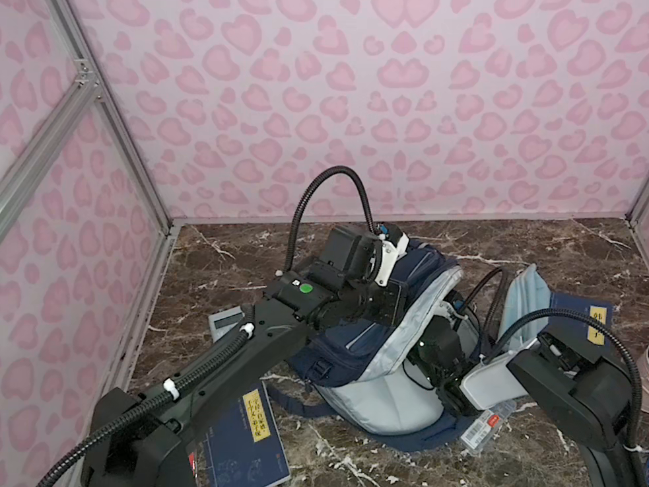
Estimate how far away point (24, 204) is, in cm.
74.4
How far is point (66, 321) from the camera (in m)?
0.91
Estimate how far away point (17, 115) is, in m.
0.79
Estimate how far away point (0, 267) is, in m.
0.76
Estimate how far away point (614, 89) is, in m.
1.01
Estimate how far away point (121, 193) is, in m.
1.10
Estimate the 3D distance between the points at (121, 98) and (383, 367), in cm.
76.9
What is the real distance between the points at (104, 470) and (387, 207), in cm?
90.9
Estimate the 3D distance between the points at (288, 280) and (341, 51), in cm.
55.9
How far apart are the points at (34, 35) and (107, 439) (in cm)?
72.5
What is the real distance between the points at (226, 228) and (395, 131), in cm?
48.0
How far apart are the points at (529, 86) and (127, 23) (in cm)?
77.8
